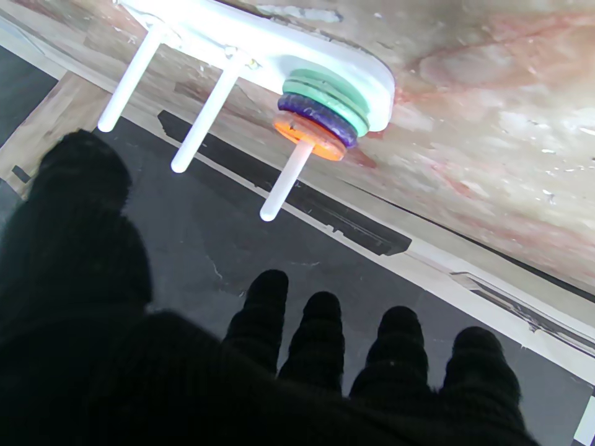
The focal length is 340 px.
What distance separates pixel (455, 99) from pixel (550, 392)? Measure in cm. Leave out the unit.
44.1

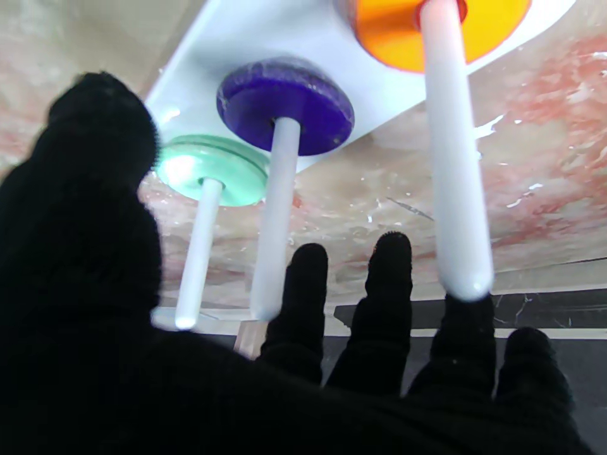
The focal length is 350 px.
What distance separates pixel (63, 74) from pixel (335, 225)? Measure in cm. Leave out the unit.
22.7

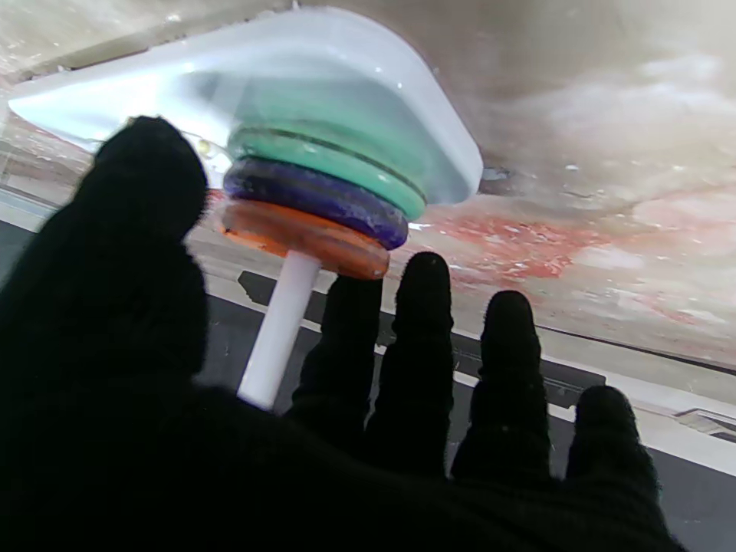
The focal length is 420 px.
What distance separates pixel (411, 172) from pixel (702, 313)? Measure in cm. Leave out the unit.
23.0

